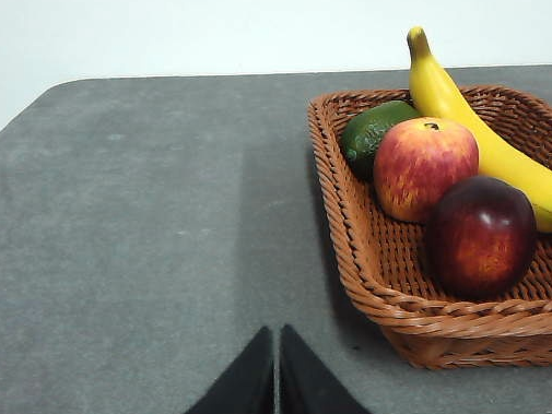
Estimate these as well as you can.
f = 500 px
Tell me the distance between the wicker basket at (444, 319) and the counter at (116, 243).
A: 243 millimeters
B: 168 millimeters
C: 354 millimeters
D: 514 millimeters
A: 243 millimeters
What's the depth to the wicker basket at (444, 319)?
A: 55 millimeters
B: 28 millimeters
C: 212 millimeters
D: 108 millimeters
C: 212 millimeters
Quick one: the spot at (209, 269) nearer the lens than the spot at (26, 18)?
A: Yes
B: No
A: Yes
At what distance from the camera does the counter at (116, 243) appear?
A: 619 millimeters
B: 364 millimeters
B: 364 millimeters
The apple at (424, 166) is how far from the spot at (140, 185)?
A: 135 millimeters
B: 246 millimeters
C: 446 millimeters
B: 246 millimeters
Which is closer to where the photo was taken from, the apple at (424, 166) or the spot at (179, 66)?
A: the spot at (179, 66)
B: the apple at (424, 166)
B: the apple at (424, 166)
